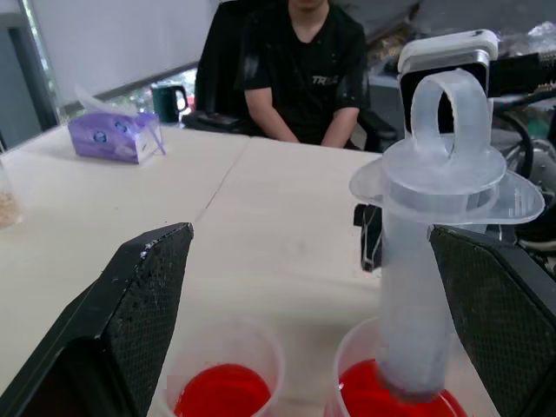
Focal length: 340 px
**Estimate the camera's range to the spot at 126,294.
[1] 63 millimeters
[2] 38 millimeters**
1

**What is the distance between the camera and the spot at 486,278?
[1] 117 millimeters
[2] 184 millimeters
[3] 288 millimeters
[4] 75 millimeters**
4

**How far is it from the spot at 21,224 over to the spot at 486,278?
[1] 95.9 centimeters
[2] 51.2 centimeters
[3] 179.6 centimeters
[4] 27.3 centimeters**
2

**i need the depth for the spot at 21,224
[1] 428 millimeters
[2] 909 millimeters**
1

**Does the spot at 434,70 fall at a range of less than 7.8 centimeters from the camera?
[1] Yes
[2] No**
2

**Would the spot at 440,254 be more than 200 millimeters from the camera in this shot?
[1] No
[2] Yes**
1

